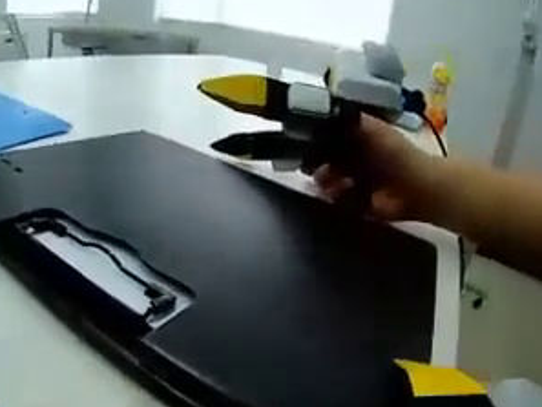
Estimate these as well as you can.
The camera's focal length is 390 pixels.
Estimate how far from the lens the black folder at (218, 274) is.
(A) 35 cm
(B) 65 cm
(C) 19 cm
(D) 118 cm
C

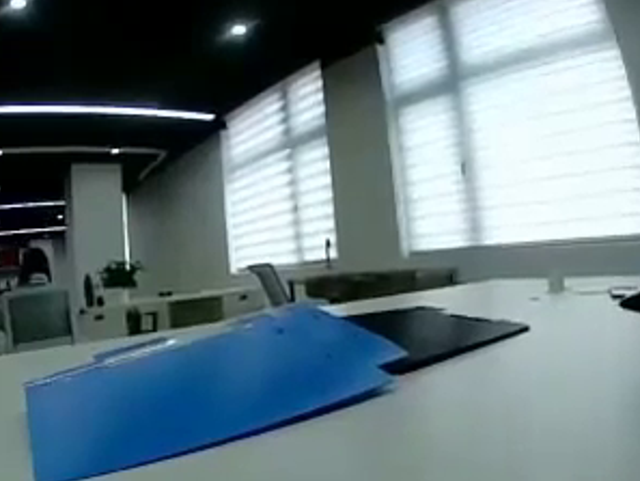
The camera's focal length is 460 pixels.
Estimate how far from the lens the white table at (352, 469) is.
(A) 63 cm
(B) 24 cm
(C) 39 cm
B

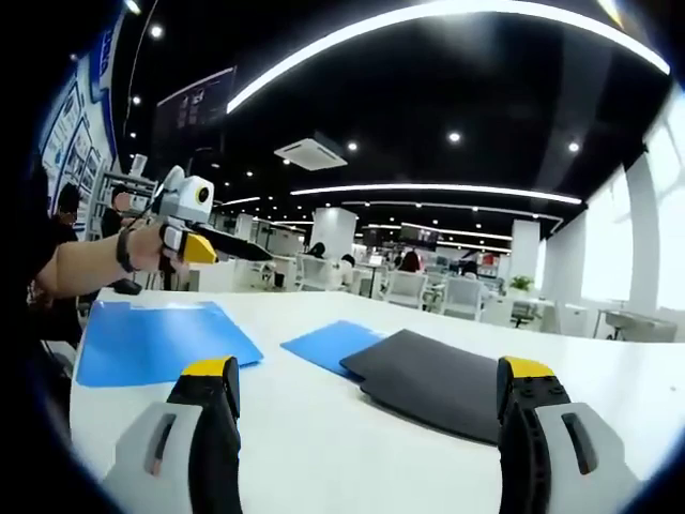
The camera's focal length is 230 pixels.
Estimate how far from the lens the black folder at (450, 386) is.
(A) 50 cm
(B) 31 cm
B

